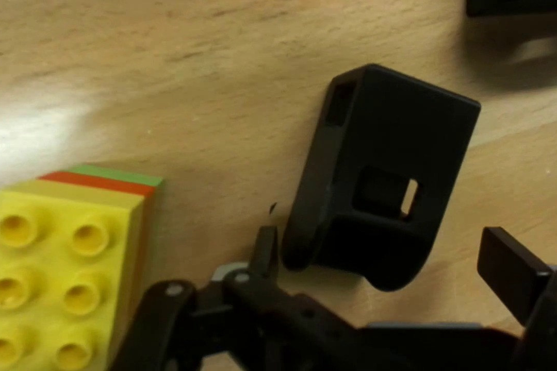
Input: For a grab at the centre of this view, which way should the robot correct to get the small hollow block seen at (63,225), right or left?
Output: Left.
Input: Turned upside down by a half turn, would the image show the black block seen at (395,125) in its right half?
Output: No.
Input: With x counting up from the image's left edge, would assigning the small hollow block seen at (63,225)'s x to the black block seen at (395,125) by mistake give an x that is too small or too large?
Output: Too small.
Input: If you scatter-plot the objects' pixel coordinates on matplotlib's default y-up axes without inverting them, which of the small hollow block seen at (63,225) or the black block seen at (395,125) is plotted lower?
Output: The black block.
